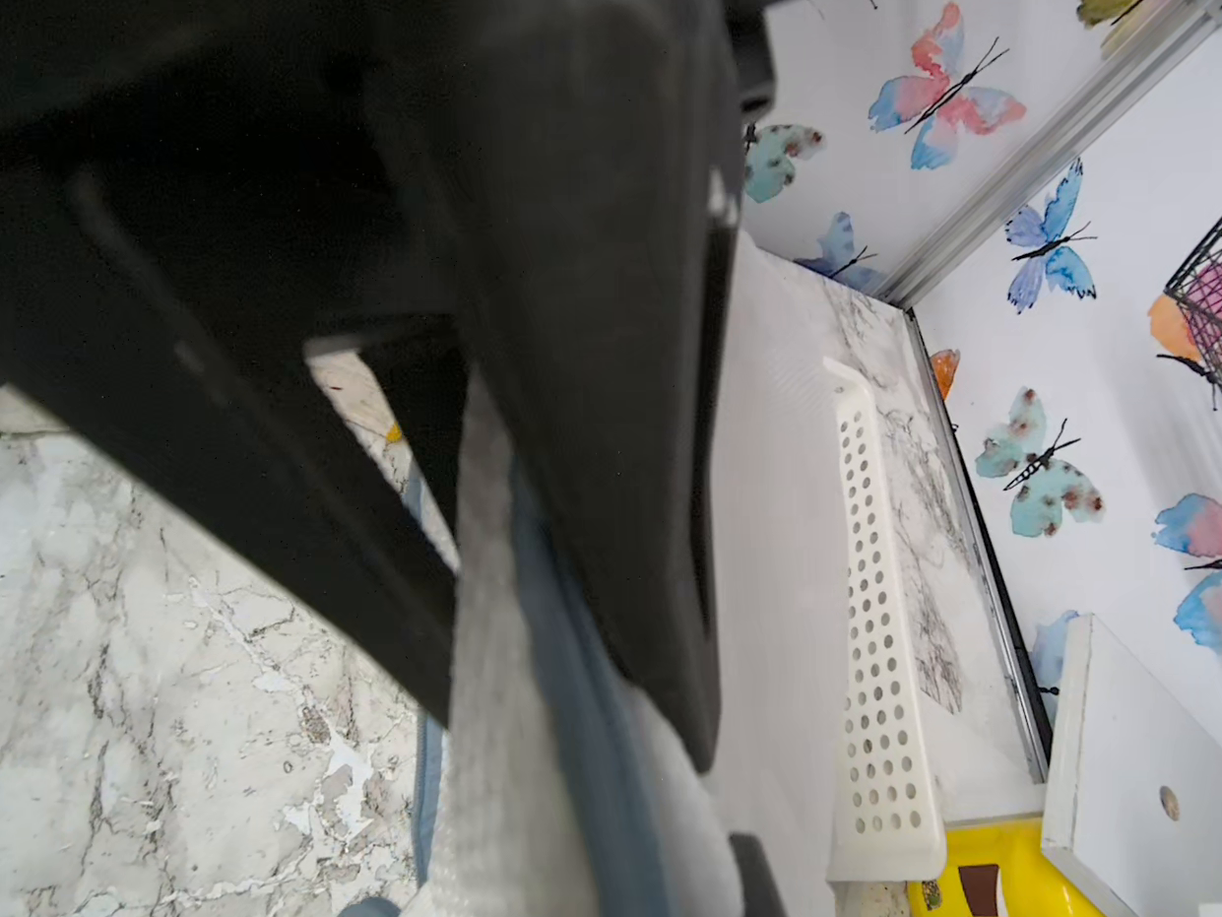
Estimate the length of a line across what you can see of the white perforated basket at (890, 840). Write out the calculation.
Real span ≈ 27.0 cm
Opposite edges: (884, 453), (887, 879)
Apparent span = √((887 − 884)² + (879 − 453)²) = 426 px
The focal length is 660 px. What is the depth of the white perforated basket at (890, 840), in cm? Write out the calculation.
Distance from the camera = focal length × real span ÷ apparent span = 660 × 27.0 ÷ 426 = 41.8 cm
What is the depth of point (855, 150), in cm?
68.1
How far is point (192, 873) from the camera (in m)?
0.280
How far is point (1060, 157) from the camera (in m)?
0.669
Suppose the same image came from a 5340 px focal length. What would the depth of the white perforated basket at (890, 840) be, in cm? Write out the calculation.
Distance from the camera = focal length × real span ÷ apparent span = 5340 × 27.0 ÷ 426 = 338.5 cm
